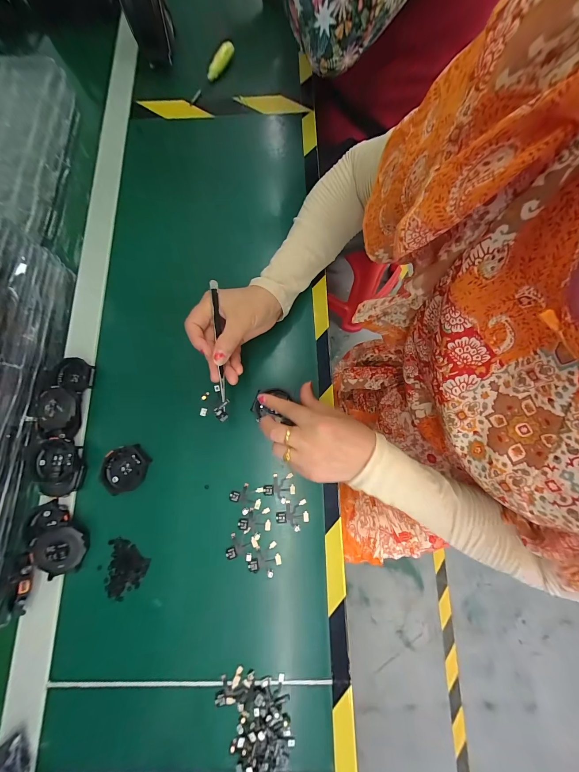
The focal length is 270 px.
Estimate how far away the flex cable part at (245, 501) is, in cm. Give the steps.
Edge pixels: (228, 499), (262, 499)
Physical span across the view ~ 3.7 cm
Span in pixels = 262 - 228 = 34 px
Distance from the camera = focal length * physical span / span in pixels = 270 * 3.7 / 34 = 29.4 cm
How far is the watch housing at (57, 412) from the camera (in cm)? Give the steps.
Edge pixels: (56, 387), (56, 436)
Physical span across the view ~ 5.7 cm
Span in pixels = 436 - 387 = 49 px
Distance from the camera = focal length * physical span / span in pixels = 270 * 5.7 / 49 = 31.4 cm
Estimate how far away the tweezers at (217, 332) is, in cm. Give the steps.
Edge pixels: (214, 279), (226, 402)
Physical span across the view ~ 12.9 cm
Span in pixels = sqrt((226 - 214)**2 + (402 - 279)**2) = 124 px
Distance from the camera = focal length * physical span / span in pixels = 270 * 12.9 / 124 = 28.1 cm
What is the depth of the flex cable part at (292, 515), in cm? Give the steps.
Edge pixels: (275, 515), (309, 515)
Physical span across the view ~ 3.7 cm
Span in pixels = 309 - 275 = 34 px
Distance from the camera = focal length * physical span / span in pixels = 270 * 3.7 / 34 = 29.4 cm
